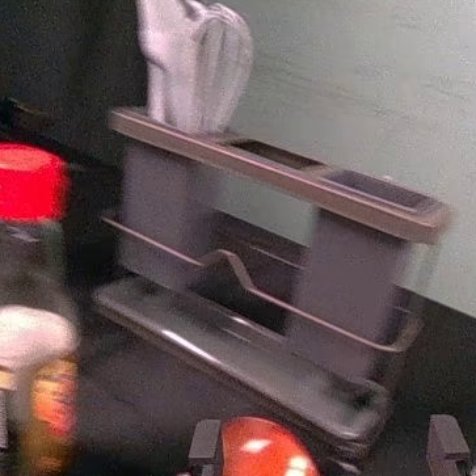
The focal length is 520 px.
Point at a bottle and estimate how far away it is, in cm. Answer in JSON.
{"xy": [16, 341], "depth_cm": 21.7}
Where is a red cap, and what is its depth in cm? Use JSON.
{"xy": [19, 181], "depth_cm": 19.4}
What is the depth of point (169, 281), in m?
0.378
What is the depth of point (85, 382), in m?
0.341
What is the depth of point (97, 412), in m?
0.319
